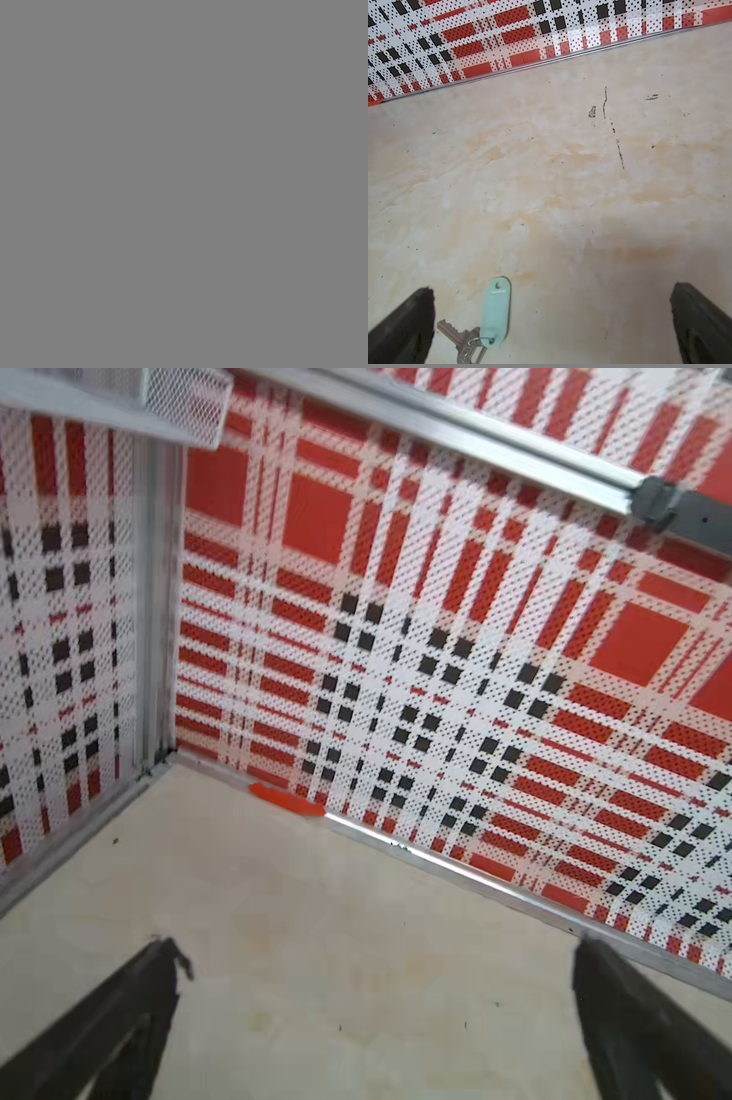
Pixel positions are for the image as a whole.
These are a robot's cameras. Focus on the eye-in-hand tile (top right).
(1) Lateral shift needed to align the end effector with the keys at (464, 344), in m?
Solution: left: 0.069 m
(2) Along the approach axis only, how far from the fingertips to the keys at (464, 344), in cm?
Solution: 5.7 cm
